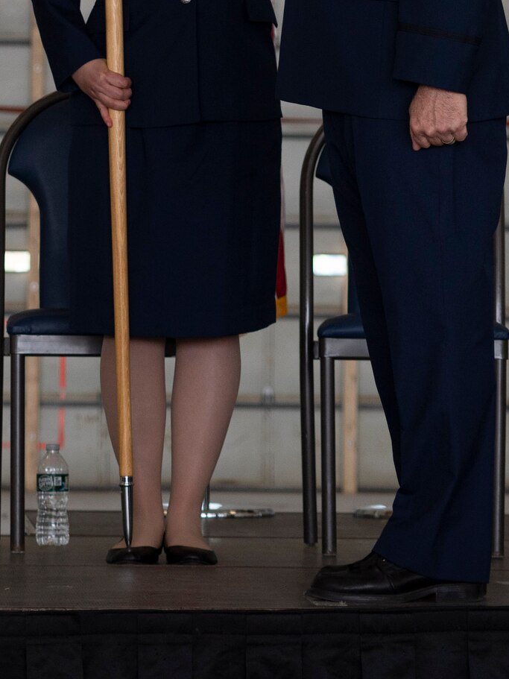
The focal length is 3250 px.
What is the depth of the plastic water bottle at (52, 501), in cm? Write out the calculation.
Edges: (50, 443), (52, 545)
Real size ≈ 22.4 cm
Size in the image = √((52 − 50)² + (545 − 443)²) = 102 px
Depth = focal length × real size / size in the image = 3250 × 22.4 / 102 = 713.7 cm
